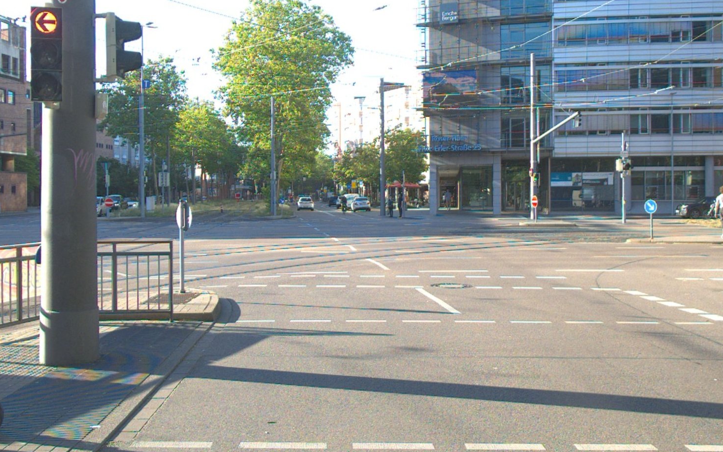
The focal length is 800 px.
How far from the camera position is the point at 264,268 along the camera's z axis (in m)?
18.3

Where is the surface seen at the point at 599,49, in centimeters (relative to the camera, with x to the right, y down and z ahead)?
(1792, -1270, 5972)

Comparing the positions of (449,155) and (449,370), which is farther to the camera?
(449,155)

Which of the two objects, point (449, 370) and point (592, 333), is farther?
point (592, 333)

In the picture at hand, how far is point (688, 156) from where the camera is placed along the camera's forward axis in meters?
60.6

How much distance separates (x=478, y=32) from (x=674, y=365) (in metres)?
58.1

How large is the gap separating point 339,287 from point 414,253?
8.75m

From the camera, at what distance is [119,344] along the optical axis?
840cm

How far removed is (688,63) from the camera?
59.0 metres

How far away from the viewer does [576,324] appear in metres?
9.87

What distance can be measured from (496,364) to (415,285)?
22.0 feet

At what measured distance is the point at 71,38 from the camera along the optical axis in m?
7.22

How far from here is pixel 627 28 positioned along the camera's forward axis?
59428 mm

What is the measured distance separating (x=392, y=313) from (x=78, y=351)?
4.58 meters

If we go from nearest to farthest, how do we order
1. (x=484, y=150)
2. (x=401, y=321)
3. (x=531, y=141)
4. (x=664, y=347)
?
(x=664, y=347) → (x=401, y=321) → (x=531, y=141) → (x=484, y=150)

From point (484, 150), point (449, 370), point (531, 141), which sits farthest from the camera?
point (484, 150)

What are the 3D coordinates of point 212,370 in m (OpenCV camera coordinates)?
(-1.36, 1.26, 7.30)

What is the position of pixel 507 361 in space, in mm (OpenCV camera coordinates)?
(1396, 1238, 7696)

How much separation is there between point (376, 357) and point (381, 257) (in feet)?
43.4

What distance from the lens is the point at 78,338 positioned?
731cm

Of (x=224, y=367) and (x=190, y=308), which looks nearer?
(x=224, y=367)

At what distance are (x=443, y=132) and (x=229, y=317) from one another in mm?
55163

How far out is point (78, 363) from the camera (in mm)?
7342
